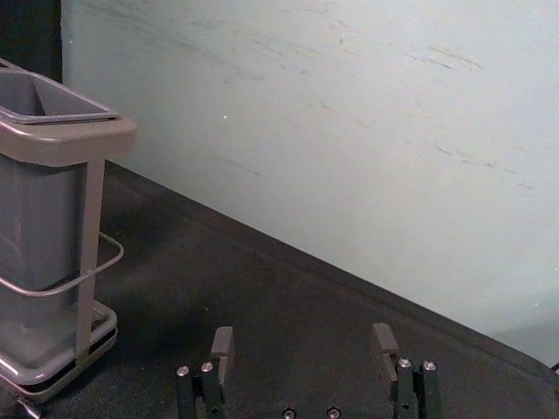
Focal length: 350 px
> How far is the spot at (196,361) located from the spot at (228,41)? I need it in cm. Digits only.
60.8
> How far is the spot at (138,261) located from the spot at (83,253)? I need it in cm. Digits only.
15.6
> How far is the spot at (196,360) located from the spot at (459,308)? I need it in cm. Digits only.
64.4
